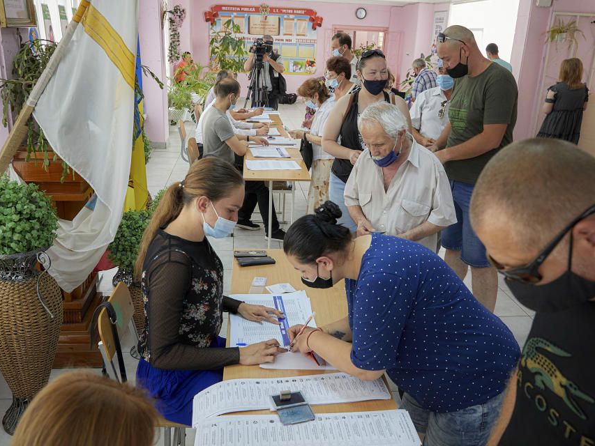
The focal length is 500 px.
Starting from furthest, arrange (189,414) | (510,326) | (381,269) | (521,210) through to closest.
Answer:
(510,326) → (189,414) → (381,269) → (521,210)

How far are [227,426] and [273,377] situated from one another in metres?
0.27

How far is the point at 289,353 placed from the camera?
181cm

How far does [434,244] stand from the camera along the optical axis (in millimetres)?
2717

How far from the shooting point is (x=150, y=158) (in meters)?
7.92

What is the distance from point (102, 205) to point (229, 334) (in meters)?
1.44

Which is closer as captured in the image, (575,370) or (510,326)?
(575,370)

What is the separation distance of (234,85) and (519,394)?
400 cm

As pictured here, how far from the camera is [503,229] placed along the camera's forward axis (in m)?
0.91

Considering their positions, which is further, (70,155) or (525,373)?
(70,155)

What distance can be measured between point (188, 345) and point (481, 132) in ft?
7.01

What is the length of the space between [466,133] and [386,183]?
2.65ft

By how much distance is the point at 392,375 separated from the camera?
1670 mm

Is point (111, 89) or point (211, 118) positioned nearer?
point (111, 89)

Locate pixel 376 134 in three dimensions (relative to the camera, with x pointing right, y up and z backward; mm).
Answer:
(374, 422, -2373)

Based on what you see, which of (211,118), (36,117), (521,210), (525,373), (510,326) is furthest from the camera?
(211,118)

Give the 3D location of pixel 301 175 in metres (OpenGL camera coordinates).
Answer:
(0.03, 0.38, -4.09)

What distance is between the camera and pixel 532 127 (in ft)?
28.1

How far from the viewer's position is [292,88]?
55.0 ft

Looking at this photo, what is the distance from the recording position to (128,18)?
112 inches

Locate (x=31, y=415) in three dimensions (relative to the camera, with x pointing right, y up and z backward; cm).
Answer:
(-45, -33, -86)

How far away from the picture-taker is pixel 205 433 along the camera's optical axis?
1.41m

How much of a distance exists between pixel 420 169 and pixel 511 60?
7294 mm
